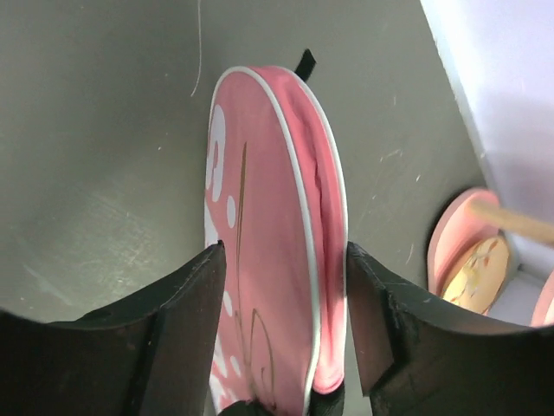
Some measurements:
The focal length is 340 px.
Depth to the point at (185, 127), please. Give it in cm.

31.2

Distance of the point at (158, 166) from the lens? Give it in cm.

31.2

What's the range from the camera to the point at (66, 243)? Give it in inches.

11.6

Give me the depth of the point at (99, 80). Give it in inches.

10.5

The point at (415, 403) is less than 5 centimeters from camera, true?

no

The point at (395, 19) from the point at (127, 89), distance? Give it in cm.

30.8

